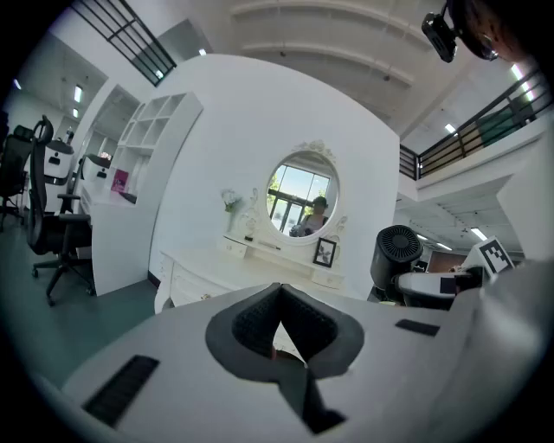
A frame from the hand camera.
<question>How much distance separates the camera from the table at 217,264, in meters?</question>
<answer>The table at 217,264 sits about 0.508 meters away.</answer>
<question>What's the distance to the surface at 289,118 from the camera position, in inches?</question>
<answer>Maybe 33.4 inches.</answer>
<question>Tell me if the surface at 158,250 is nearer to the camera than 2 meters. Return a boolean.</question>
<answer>True</answer>
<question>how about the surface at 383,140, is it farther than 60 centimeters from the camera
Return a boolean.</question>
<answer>True</answer>
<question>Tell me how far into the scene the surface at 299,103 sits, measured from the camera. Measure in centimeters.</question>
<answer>Somewhere near 84.8 centimeters.</answer>
